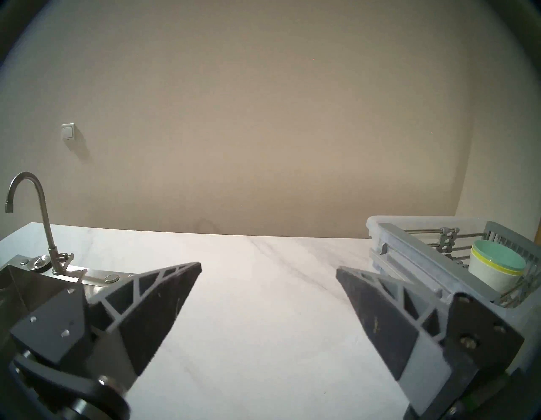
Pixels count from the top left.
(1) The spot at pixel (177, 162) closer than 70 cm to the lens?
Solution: no
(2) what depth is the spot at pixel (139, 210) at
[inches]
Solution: The camera is 38.6 in from the spot at pixel (139, 210).
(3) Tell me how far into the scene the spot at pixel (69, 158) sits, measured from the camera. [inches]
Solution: It's roughly 33.6 in from the lens.
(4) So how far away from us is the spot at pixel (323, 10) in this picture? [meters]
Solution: Maybe 0.748 m.
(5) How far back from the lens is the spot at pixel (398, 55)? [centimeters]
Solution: Maybe 84.0 cm.
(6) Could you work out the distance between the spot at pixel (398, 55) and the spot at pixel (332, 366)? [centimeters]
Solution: approx 125.6 cm
